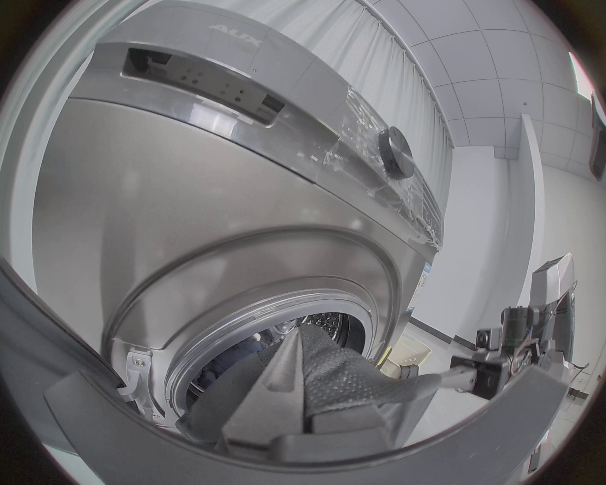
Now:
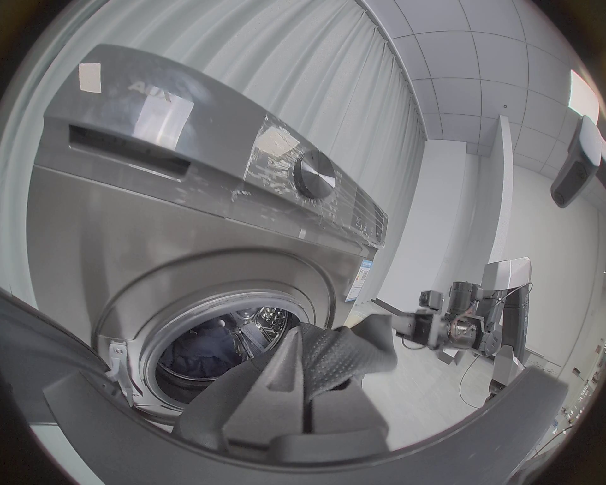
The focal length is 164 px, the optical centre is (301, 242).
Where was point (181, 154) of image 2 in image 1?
[274, 92]
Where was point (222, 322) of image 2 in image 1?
[258, 336]
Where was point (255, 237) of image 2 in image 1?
[342, 215]
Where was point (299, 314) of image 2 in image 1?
[366, 325]
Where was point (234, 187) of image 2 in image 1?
[329, 146]
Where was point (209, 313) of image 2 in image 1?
[273, 318]
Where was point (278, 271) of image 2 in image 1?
[355, 265]
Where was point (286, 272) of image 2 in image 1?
[363, 267]
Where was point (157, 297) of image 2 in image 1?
[204, 290]
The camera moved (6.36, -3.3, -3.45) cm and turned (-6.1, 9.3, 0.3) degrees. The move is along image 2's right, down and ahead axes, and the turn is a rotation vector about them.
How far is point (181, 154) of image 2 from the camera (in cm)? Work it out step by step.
Match in image 1: (274, 92)
Lens distortion: too large to triangulate
Estimated depth: about 10.2 cm
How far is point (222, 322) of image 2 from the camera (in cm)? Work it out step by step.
Match in image 1: (258, 336)
Lens distortion: too large to triangulate
Estimated depth: about 53.4 cm
